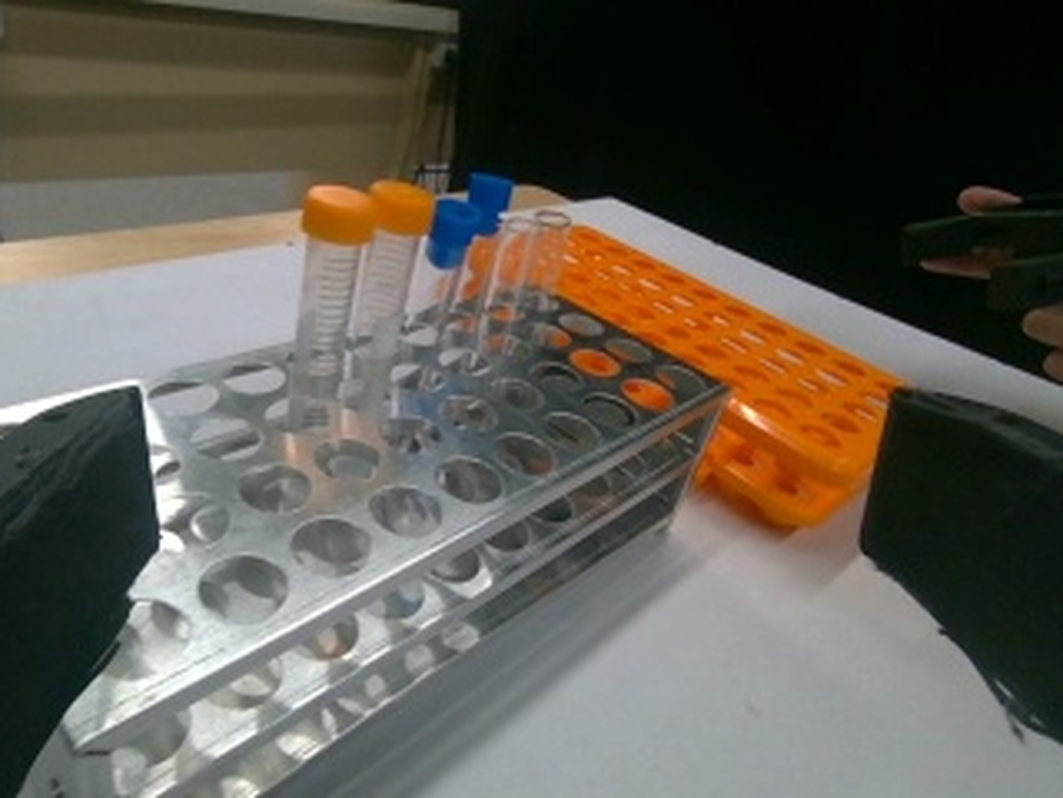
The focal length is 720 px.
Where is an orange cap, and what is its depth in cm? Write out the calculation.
Location: (337, 221)
Edges: (303, 216), (373, 216)
Size in the image = 373 − 303 = 70 px
True size ≈ 1.9 cm
Distance = focal length × true size ÷ size in the image = 720 × 1.9 ÷ 70 = 19.5 cm
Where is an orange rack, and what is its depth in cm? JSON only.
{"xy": [792, 457], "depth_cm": 29.9}
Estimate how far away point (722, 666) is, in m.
0.254
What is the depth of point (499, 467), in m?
0.206
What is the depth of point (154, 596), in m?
0.148
